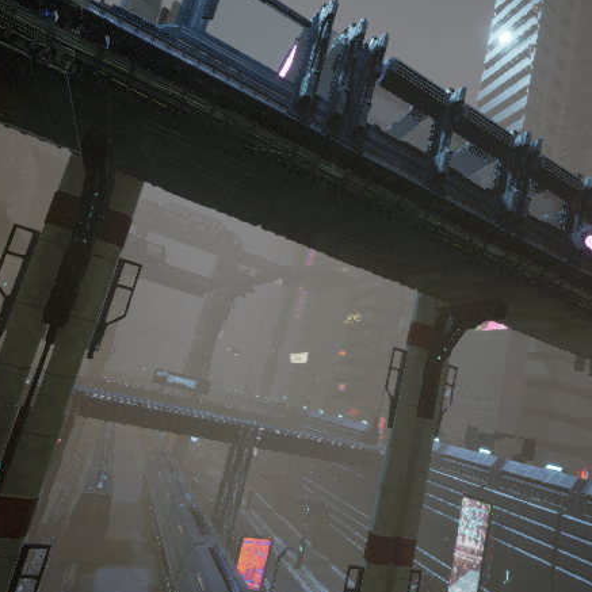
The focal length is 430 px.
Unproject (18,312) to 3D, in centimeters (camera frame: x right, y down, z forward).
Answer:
(-804, 55, 1341)

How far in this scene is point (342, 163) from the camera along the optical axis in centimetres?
1166

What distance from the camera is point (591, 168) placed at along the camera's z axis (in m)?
46.4

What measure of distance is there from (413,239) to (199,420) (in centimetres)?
2681

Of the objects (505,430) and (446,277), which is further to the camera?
(505,430)

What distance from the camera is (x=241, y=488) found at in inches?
1397

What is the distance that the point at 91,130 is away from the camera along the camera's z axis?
1148 centimetres

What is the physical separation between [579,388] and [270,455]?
43697mm

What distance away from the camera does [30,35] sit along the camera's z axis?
964 cm

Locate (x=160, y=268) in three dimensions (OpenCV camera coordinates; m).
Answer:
(-20.39, -3.82, 68.87)

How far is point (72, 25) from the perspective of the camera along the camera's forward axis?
32.0 feet

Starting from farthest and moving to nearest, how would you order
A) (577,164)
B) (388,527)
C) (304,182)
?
(577,164) → (388,527) → (304,182)

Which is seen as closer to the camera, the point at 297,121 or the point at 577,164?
the point at 297,121

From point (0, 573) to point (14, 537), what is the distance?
0.99 metres

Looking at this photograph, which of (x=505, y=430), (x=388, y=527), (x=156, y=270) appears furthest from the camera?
(x=156, y=270)

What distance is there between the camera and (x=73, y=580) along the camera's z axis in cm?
2944

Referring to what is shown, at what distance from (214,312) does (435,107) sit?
6684 cm

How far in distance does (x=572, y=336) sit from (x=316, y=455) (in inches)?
1013

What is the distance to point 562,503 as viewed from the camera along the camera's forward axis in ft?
76.5

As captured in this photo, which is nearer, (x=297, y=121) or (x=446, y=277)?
(x=297, y=121)

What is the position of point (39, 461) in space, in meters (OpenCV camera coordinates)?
(-7.43, 4.89, 13.00)

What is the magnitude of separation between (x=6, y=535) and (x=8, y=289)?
74447mm

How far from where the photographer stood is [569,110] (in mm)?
51733
